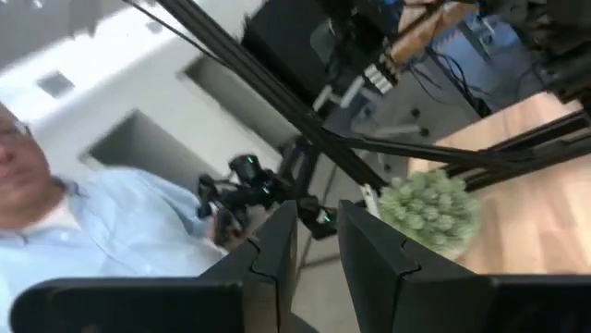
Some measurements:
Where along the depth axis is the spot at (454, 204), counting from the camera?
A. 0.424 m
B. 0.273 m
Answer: A
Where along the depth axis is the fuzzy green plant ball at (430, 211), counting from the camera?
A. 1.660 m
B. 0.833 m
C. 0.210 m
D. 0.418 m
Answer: D
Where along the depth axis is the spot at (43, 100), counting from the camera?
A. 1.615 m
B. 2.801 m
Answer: B
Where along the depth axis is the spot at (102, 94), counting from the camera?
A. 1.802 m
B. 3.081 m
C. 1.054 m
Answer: B
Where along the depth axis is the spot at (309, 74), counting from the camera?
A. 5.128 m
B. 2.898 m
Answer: B
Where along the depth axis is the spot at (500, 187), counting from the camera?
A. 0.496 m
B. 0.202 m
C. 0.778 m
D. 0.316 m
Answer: A
